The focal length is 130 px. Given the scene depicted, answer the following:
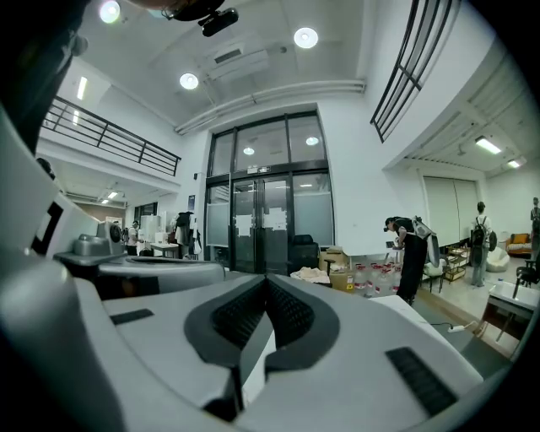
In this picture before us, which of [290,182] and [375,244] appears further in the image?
[290,182]

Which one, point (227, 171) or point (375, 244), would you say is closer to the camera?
point (375, 244)

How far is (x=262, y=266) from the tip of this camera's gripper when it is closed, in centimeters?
314.2

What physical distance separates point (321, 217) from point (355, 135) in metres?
2.132

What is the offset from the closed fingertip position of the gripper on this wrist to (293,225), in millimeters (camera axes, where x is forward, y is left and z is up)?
(2758, -576, -231)

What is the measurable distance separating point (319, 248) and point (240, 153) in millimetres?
3364

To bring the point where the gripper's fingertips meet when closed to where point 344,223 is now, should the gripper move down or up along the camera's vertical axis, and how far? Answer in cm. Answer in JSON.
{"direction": "down", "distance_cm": 14.5}

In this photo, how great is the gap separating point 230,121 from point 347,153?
3469 millimetres

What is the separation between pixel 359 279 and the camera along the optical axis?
5.519ft

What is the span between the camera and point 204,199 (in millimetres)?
3603

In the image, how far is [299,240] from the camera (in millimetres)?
2165

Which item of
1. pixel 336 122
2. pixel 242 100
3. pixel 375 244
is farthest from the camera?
pixel 242 100

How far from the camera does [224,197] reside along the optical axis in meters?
3.535

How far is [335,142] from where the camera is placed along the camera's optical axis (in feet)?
8.219

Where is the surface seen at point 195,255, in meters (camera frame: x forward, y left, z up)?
(2.912, 1.867, -1.075)

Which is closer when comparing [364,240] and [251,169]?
[364,240]

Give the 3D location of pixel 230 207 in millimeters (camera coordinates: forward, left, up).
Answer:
(3338, 1010, 166)

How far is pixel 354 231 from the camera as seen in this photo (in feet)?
7.354

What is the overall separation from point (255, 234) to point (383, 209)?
2922 mm

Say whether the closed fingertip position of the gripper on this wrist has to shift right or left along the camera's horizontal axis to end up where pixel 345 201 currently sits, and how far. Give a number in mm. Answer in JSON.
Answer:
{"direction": "right", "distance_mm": 1579}

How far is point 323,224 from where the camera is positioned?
8.924 feet

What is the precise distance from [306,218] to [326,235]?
595mm

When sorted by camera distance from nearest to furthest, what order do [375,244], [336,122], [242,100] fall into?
[375,244] → [336,122] → [242,100]

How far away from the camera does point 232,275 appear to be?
2.872 metres

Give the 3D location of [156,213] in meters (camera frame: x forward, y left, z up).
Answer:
(4.236, 4.589, -0.024)

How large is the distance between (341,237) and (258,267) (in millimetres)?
2017

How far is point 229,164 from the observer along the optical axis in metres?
3.654
